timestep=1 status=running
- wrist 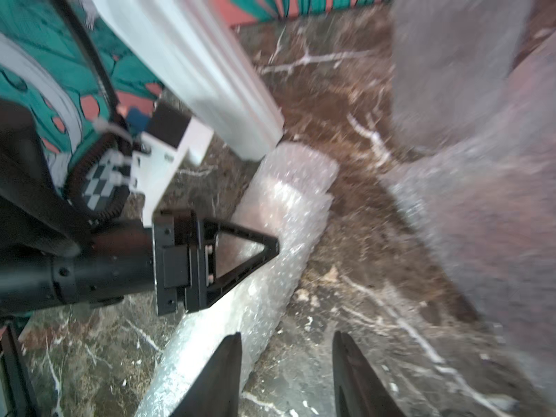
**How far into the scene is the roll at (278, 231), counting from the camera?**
Approximately 8.3 inches.

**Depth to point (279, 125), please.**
Approximately 12.1 inches.

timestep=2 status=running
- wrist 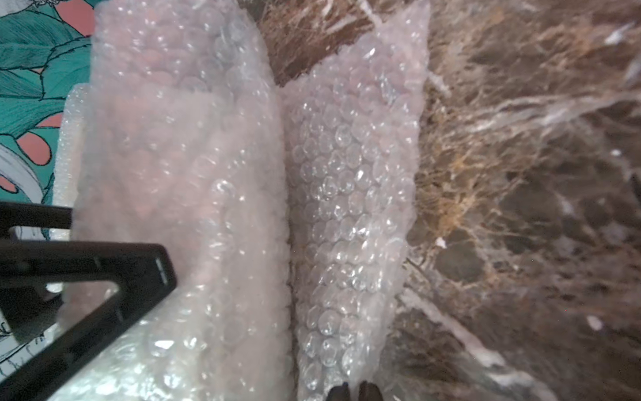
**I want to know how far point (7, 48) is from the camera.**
Approximately 20.3 inches.

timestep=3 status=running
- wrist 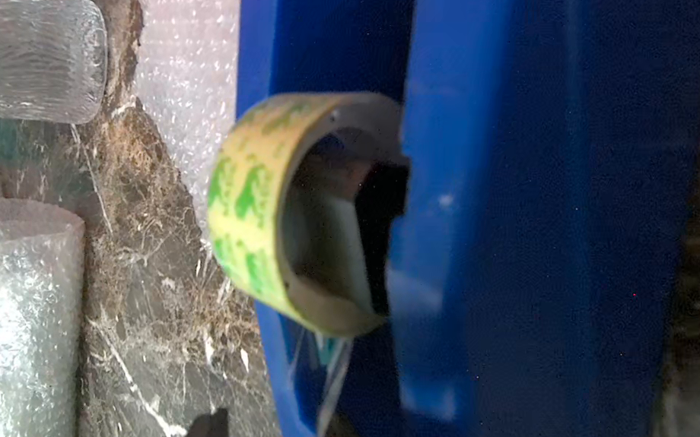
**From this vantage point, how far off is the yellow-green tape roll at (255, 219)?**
Approximately 2.9 inches.

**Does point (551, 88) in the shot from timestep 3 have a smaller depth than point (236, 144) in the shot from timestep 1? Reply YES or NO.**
YES.

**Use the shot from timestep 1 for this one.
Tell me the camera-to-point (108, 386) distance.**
Approximately 11.8 inches.

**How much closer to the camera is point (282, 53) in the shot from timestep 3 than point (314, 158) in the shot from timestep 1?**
5.2 inches.

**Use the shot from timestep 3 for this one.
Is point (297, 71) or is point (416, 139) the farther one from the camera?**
Point (297, 71).

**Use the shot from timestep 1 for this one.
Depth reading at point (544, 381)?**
Approximately 5.6 inches.

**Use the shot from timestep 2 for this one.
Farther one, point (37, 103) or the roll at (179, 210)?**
Point (37, 103).

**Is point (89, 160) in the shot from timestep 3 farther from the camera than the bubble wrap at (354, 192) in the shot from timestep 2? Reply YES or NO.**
YES.

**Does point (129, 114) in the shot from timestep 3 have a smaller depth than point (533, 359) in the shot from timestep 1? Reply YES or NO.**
NO.

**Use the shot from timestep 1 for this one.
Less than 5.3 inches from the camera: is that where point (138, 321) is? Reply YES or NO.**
NO.

